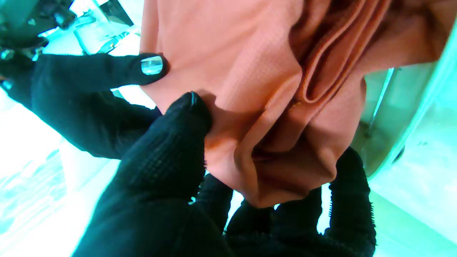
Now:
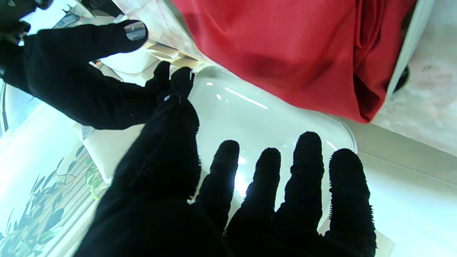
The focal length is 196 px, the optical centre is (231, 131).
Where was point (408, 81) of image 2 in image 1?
[403, 154]
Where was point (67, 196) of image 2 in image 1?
[28, 206]
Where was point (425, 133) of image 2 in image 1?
[416, 206]
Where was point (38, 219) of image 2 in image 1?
out of view
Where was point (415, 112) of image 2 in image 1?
[407, 184]
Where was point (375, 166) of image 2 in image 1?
hidden
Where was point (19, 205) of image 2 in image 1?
out of view
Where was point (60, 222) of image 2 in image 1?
[11, 236]
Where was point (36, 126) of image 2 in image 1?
[21, 123]
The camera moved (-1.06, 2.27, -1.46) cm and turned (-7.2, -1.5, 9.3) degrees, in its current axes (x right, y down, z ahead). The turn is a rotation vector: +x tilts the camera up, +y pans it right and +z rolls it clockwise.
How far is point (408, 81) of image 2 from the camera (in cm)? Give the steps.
In image 1: (403, 154)
Lens distortion: small
With the camera's turn undone = (403, 154) rotated by (7.2, 1.5, -9.3) degrees = (412, 100)
Disparity in y = 100 - 81 = 19 px
Pixels from centre = 100 - 131 = -31 px
Depth = (focal length * move down - pixels from centre * move ahead) / disparity = (196 * 2.27 - (-31) * (-1.46)) / 19 = (444.92 - 45.26) / 19 = 399.66 / 19 = 21.0 cm
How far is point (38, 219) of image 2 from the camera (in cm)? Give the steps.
In image 1: out of view, so can't triangulate
Estimated depth ~ 48.5 cm
